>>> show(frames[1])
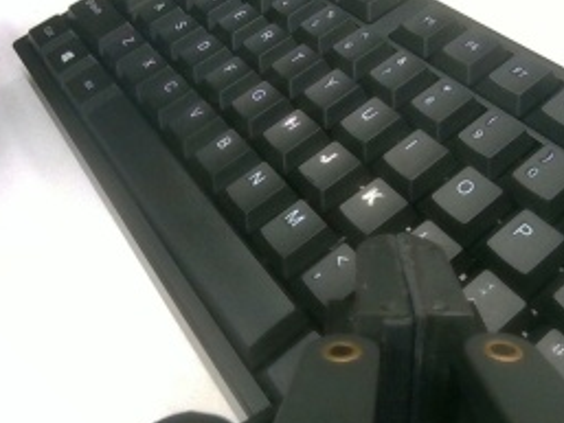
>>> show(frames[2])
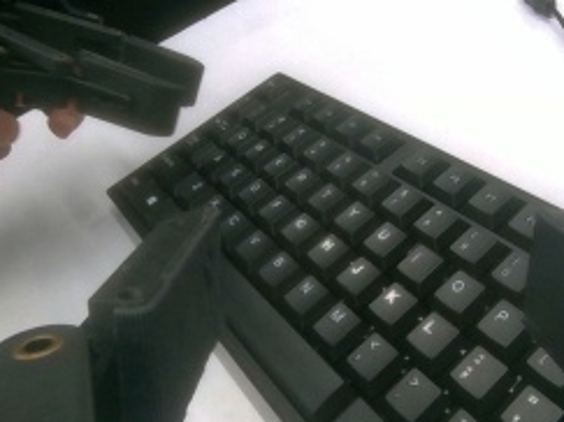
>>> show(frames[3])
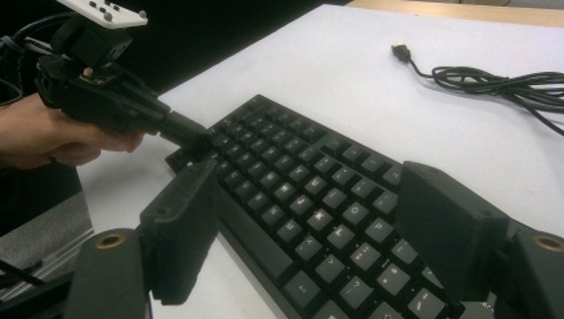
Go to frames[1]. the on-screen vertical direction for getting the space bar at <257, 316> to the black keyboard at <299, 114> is up
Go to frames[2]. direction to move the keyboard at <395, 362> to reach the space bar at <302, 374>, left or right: left
